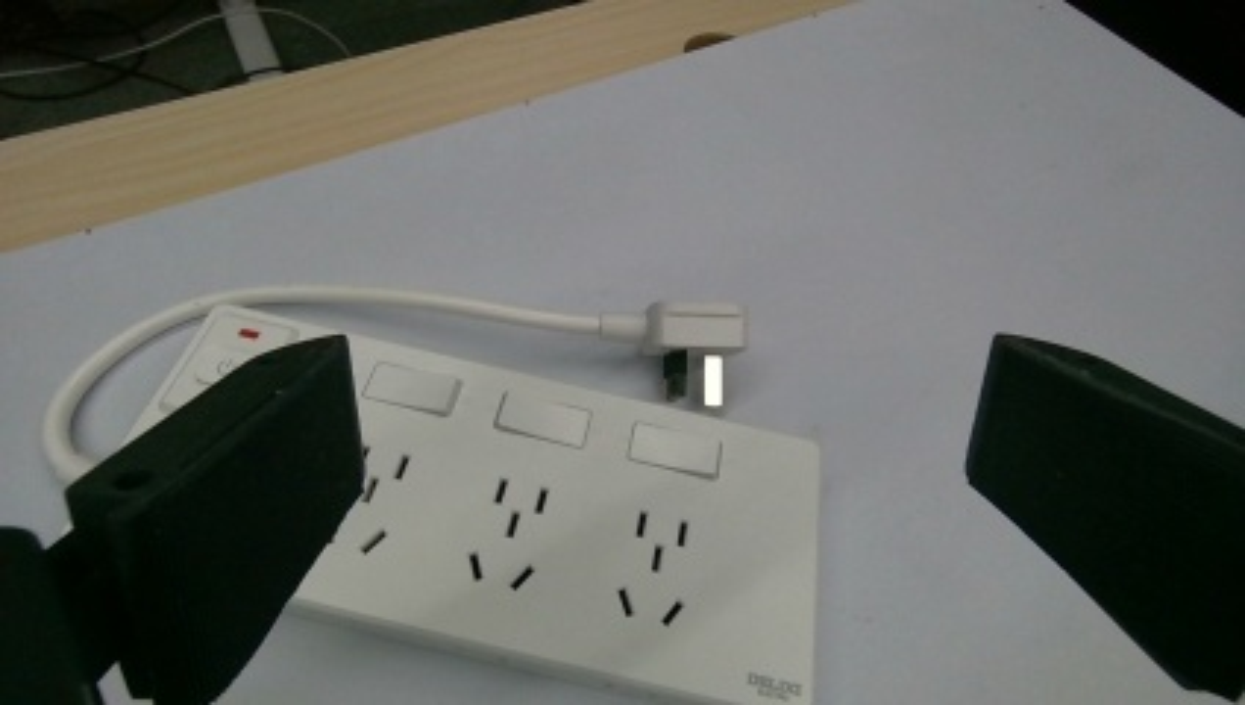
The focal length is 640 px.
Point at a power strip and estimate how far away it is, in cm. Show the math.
Position in the image: (576, 539)
Edge pixels: (546, 670), (609, 398)
Size in pixels = √((609 − 546)² + (670 − 398)²) = 279 px
Physical size ≈ 8.4 cm
Depth = focal length × physical size ÷ size in pixels = 640 × 8.4 ÷ 279 = 19.3 cm
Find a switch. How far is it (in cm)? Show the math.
Position in the image: (670, 447)
Edge pixels: (631, 440), (717, 460)
Size in pixels = √((717 − 631)² + (460 − 440)²) = 88 px
Physical size ≈ 2.8 cm
Depth = focal length × physical size ÷ size in pixels = 640 × 2.8 ÷ 88 = 20.4 cm
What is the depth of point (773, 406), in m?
0.247
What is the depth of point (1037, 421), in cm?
8.3
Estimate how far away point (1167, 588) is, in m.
0.069
